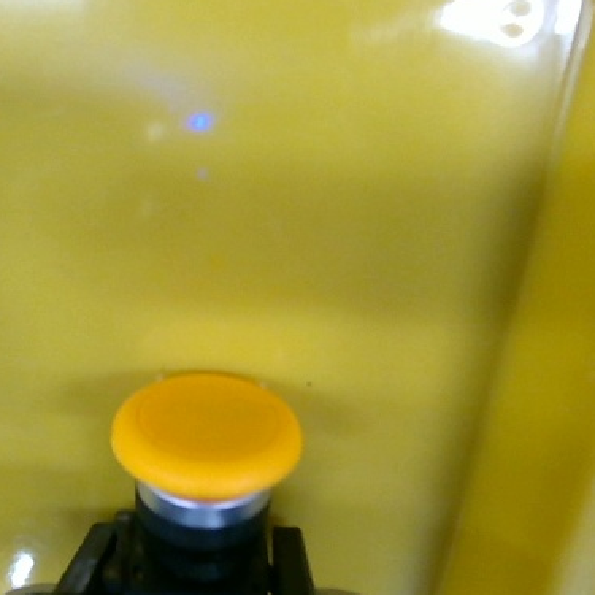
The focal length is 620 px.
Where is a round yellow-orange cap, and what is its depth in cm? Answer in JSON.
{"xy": [213, 438], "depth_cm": 12.3}
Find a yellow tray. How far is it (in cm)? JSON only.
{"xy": [424, 194], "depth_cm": 12.7}
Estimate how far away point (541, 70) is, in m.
0.118
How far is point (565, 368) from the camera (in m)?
0.125
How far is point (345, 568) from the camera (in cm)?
16.3
